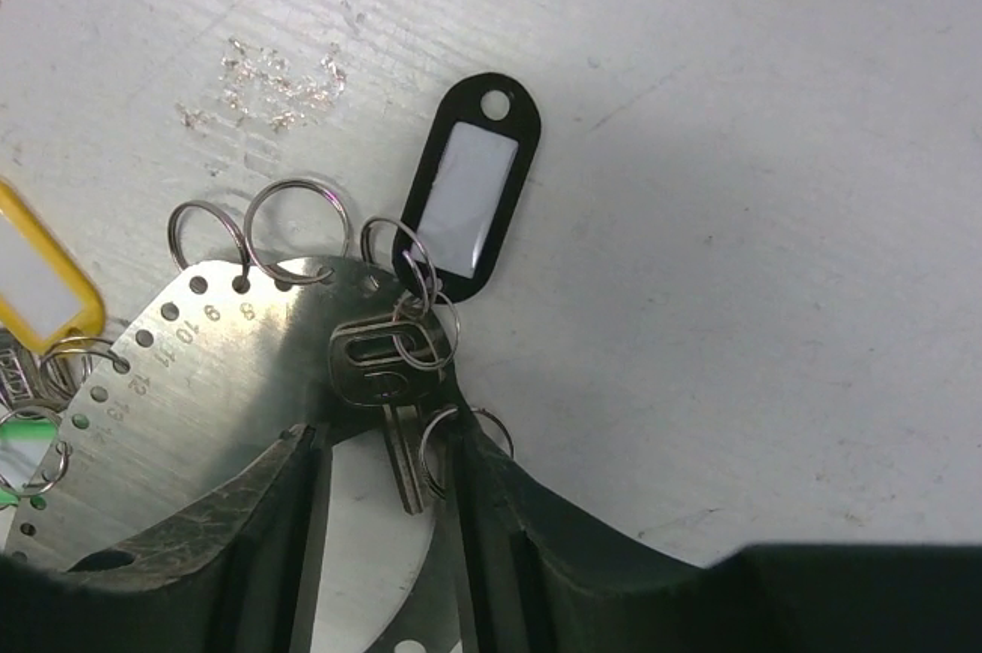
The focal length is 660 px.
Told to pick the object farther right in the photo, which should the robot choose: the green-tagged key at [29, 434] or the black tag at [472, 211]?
the black tag
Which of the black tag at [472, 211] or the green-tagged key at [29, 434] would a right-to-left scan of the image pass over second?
the green-tagged key
